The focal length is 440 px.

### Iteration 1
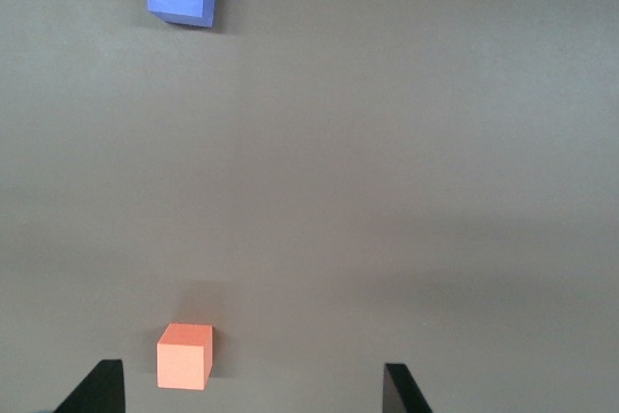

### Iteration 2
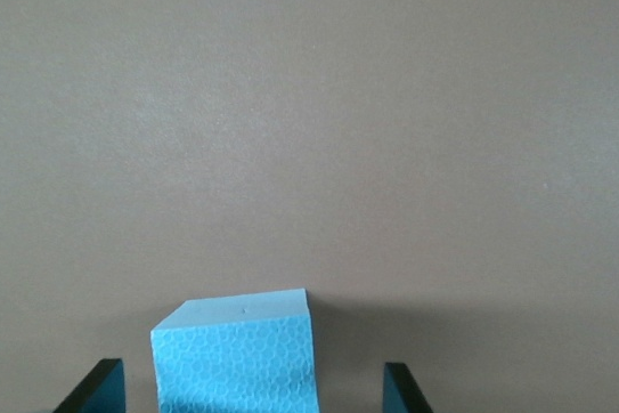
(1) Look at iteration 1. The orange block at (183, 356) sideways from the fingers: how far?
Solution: 11.7 cm left
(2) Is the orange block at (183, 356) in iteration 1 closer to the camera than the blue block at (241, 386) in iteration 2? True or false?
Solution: false
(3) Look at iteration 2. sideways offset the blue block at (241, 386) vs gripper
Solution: 0.5 cm left
